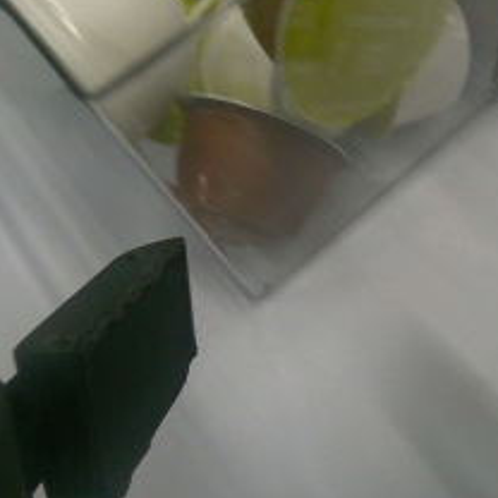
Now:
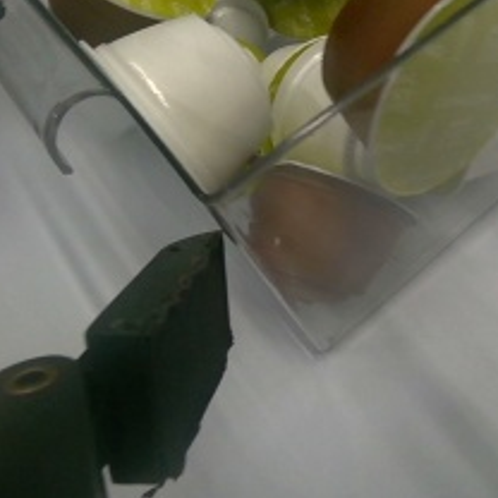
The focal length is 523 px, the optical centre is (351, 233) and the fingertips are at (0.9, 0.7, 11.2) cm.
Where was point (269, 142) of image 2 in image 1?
[196, 82]
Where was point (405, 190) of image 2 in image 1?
[326, 120]
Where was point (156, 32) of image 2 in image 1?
out of view
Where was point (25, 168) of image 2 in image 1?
out of view
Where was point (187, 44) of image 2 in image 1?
out of view
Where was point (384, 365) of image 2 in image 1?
[323, 312]
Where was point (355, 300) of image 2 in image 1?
[289, 244]
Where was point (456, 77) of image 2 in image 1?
out of view
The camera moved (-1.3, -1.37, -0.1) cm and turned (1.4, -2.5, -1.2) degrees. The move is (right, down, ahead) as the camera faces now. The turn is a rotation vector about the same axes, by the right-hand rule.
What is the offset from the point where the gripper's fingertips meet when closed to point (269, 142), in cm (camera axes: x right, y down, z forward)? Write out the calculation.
Match in image 1: (196, 82)
Lens distortion: small
Without the rotation = (196, 82) rotated by (-1.4, 2.5, 1.2) degrees = (224, 95)
Disparity in y = 95 − 142 = -47 px
Pixels from centre = 95 − 233 = -138 px
Depth = (focal length × move down − pixels from centre × move ahead) ÷ disparity = (523 × (-1.37) − (-138) × (-0.1)) ÷ (-47) = (-716.51 − 13.8) ÷ (-47) = -730.31 ÷ (-47) = 15.5 cm
Right of the camera = (x − centre x) × depth ÷ focal length = (269 − 351) × 15.5 ÷ 523 = -2.4 cm
Down from the camera = (y − centre y) × depth ÷ focal length = (142 − 233) × 15.5 ÷ 523 = -2.7 cm
Offset = (right, down, depth) − fingertips = (-2.4, -2.7, 15.5) − (0.9, 0.7, 11.2) = (-3.3, -3.4, 4.3) cm
Is that point where the fingertips would close? no
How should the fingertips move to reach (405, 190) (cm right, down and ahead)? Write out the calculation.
Match in image 1: (326, 120)
Lens distortion: small
Without the rotation = (326, 120) rotated by (-1.4, 2.5, 1.2) degrees = (351, 133)
Disparity in y = 133 − 190 = -57 px
Pixels from centre = 133 − 233 = -100 px
Depth = (focal length × move down − pixels from centre × move ahead) ÷ disparity = (523 × (-1.37) − (-100) × (-0.1)) ÷ (-57) = (-716.51 − 10) ÷ (-57) = -726.51 ÷ (-57) = 12.7 cm
Right of the camera = (x − centre x) × depth ÷ focal length = (405 − 351) × 12.7 ÷ 523 = 1.3 cm
Down from the camera = (y − centre y) × depth ÷ focal length = (190 − 233) × 12.7 ÷ 523 = -1.0 cm
Offset = (right, down, depth) − fingertips = (1.3, -1.0, 12.7) − (0.9, 0.7, 11.2) = (0.4, -1.7, 1.5) cm
Is that point where the fingertips would close? no
